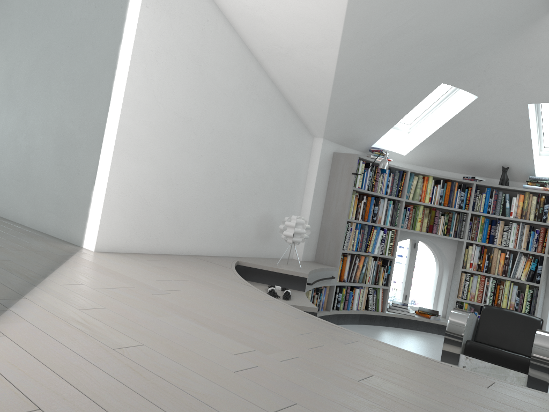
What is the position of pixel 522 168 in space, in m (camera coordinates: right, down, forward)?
(3.23, -0.31, 6.17)

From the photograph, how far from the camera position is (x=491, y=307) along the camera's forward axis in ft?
14.8

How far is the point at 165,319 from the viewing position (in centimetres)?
215

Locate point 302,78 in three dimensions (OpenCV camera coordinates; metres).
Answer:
(0.28, -1.13, 4.74)

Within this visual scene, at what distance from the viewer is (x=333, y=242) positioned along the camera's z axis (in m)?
5.68

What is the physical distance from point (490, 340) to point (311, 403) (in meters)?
3.44

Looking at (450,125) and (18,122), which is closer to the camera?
(18,122)

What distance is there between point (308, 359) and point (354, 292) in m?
4.10

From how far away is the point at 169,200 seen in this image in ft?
13.6

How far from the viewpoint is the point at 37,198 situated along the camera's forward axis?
4307mm

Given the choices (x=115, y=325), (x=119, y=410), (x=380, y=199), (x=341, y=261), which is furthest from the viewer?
(x=380, y=199)

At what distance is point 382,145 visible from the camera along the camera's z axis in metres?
6.21

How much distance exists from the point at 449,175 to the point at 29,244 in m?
5.30

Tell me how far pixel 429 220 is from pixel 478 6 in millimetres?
2996

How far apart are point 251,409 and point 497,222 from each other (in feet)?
18.6

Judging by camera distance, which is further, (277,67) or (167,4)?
(277,67)

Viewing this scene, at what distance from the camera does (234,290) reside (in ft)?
10.2

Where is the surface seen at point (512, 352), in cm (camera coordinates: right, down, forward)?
(196, 132, 390)

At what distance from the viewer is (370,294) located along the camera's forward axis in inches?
238

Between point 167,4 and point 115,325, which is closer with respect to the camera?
point 115,325

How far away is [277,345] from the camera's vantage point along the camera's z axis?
81.0 inches

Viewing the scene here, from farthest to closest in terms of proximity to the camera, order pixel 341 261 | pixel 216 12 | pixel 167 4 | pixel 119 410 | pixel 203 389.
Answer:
pixel 341 261 > pixel 216 12 > pixel 167 4 > pixel 203 389 > pixel 119 410

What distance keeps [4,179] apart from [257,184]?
2.56 meters
